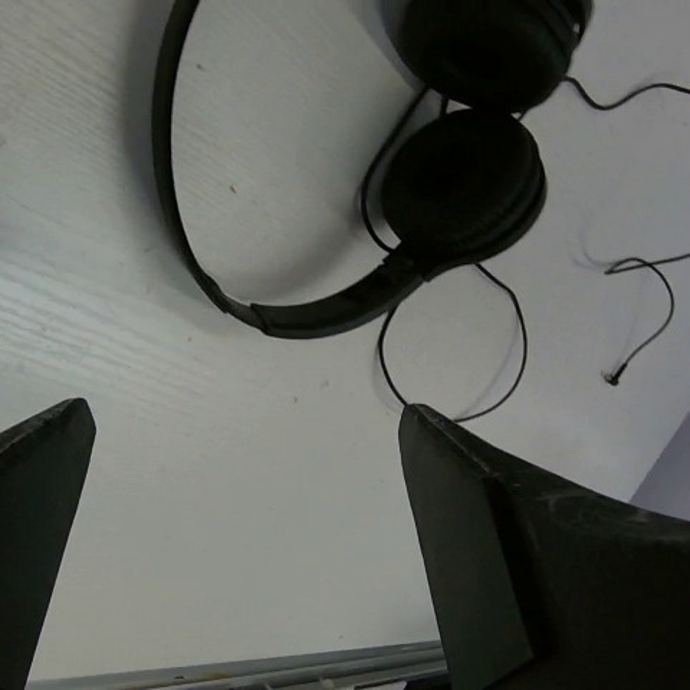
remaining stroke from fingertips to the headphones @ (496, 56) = 14.8 cm
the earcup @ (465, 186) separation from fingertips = 15.0 cm
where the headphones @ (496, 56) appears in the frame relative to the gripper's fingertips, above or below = above
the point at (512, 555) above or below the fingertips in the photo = below
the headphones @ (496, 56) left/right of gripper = right
